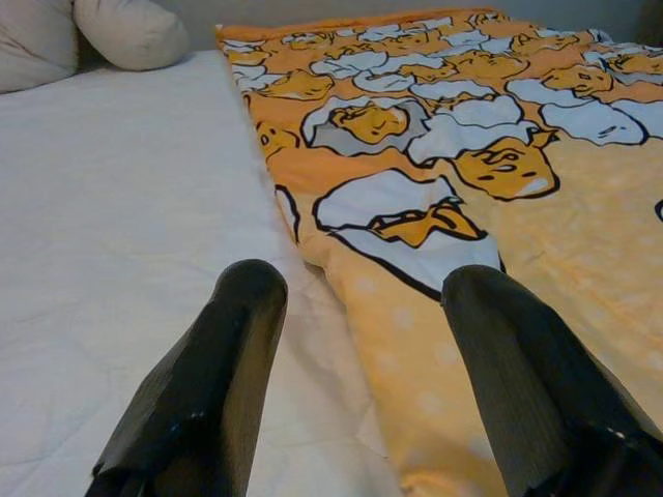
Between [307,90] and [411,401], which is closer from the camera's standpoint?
[411,401]

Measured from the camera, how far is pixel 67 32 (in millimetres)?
841

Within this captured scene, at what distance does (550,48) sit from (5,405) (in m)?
0.944

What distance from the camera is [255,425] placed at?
0.084m

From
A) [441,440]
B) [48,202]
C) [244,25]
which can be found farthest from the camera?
[244,25]

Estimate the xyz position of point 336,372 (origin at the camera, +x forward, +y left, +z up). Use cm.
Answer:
(26.6, 0.0, -7.7)

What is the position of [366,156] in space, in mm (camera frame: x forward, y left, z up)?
(471, -34, 103)

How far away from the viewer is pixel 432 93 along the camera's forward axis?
63.3 centimetres

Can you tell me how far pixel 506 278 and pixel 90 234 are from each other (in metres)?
0.418

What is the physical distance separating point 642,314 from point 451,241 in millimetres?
128

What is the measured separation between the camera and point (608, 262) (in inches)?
12.14

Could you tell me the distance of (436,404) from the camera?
0.198m

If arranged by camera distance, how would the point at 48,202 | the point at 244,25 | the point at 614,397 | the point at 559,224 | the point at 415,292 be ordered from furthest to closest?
the point at 244,25 → the point at 48,202 → the point at 559,224 → the point at 415,292 → the point at 614,397

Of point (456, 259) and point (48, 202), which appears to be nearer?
point (456, 259)

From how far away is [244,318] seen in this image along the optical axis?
7.6cm

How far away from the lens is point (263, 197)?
440 mm

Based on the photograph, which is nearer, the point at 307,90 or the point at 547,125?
the point at 547,125

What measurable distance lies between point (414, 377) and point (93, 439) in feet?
0.615

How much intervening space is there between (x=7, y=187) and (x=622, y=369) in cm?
62.2

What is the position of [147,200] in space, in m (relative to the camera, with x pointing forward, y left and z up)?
(0.455, 0.204, 0.053)

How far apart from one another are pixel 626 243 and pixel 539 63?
0.528 m

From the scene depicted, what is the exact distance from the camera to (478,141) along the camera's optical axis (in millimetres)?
488

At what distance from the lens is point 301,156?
47.6 centimetres
